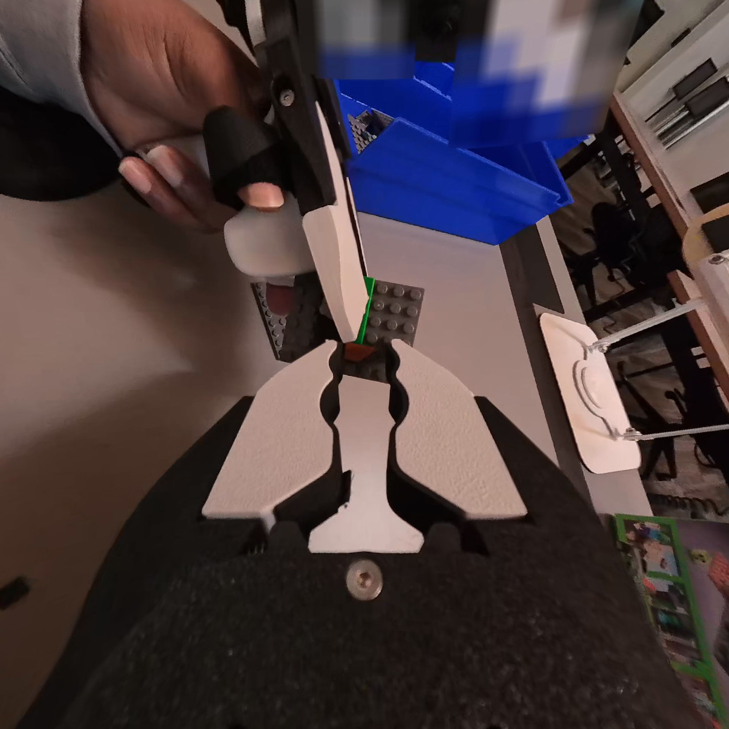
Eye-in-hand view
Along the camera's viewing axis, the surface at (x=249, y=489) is 68 millimeters out.
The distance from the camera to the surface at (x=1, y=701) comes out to 119 millimeters.
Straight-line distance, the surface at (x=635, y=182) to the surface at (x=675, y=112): 3698 millimeters.
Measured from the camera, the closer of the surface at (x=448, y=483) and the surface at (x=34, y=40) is the surface at (x=448, y=483).
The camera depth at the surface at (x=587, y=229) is 2020 millimeters.
